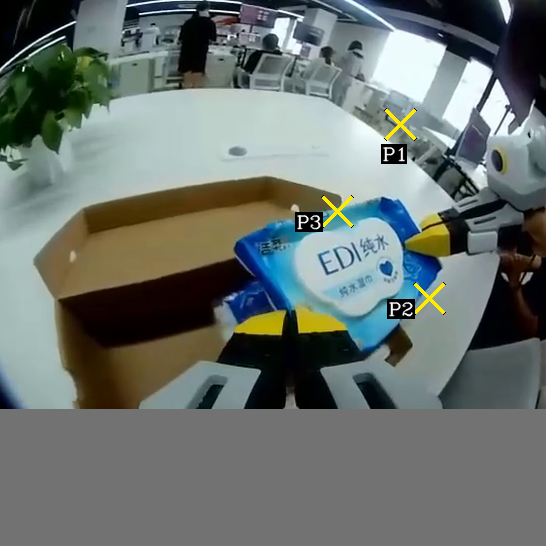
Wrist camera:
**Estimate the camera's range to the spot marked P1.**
3.737 m

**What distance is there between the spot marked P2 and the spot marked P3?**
0.285 m

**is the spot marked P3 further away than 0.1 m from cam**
Yes

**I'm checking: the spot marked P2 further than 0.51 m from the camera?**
No

